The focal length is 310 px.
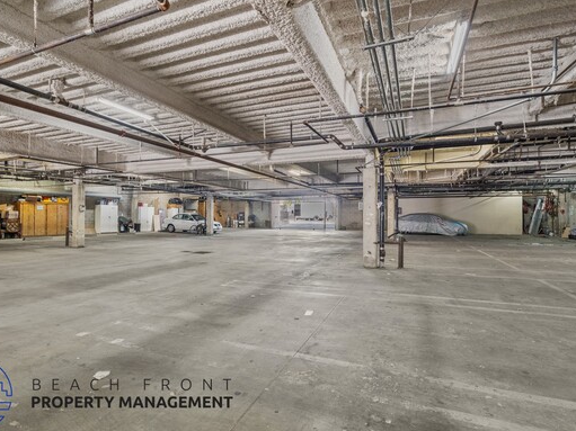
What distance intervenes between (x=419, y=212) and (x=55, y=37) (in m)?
21.6

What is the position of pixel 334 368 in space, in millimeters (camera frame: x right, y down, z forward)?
(385, 1285, 2577)

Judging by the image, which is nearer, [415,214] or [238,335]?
[238,335]

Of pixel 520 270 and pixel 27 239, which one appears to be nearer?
pixel 520 270

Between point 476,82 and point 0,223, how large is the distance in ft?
65.5

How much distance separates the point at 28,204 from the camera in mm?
15453

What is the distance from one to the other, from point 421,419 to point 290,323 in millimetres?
1879

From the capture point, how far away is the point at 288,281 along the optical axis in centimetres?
589

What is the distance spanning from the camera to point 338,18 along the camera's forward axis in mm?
3114

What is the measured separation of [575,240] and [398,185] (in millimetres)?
9832

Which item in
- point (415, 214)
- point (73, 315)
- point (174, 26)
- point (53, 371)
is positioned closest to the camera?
point (53, 371)

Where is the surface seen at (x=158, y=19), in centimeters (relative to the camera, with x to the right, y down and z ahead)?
(-126, -191, 295)

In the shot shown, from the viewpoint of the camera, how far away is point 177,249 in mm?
11131

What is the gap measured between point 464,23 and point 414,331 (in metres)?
3.09

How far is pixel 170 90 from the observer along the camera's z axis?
4.55m

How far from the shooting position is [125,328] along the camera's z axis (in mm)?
3401

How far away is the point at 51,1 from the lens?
107 inches

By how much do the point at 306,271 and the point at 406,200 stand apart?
56.8 ft

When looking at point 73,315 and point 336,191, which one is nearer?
point 73,315

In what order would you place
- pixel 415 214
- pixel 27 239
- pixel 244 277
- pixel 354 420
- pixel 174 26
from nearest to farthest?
pixel 354 420 → pixel 174 26 → pixel 244 277 → pixel 27 239 → pixel 415 214

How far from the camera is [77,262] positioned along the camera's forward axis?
25.9 ft

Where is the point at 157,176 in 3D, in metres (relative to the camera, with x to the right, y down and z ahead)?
(-5.99, -1.80, 13.86)

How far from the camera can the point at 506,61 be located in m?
3.91
